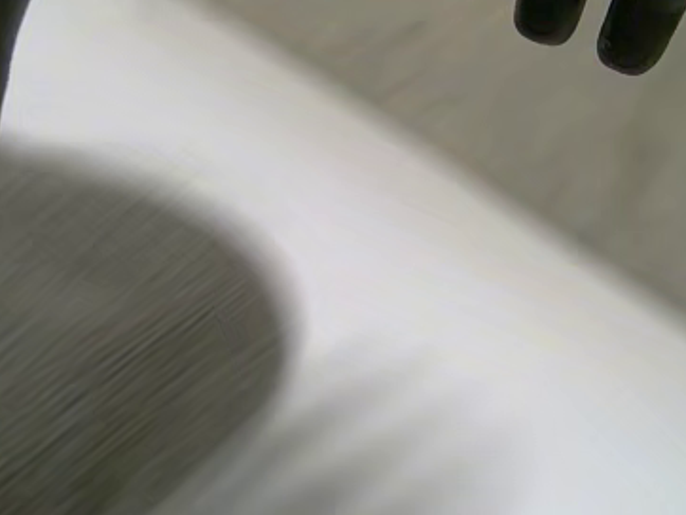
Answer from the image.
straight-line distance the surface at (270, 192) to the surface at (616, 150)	31.5 cm
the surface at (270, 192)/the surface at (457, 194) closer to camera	the surface at (270, 192)
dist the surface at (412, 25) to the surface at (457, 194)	18.2 cm
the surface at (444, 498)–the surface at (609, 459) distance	12.2 cm
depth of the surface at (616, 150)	62.3 cm
